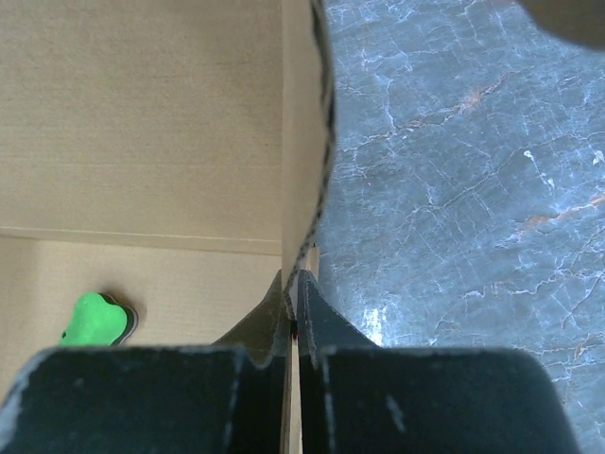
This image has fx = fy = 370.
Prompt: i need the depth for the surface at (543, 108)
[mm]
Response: around 268 millimeters

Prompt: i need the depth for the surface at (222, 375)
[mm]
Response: around 33 millimeters

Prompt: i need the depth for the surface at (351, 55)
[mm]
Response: around 284 millimeters

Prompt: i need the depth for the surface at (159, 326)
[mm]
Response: around 262 millimeters

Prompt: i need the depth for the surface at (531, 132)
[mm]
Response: around 266 millimeters

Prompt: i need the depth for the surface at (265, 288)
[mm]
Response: around 261 millimeters

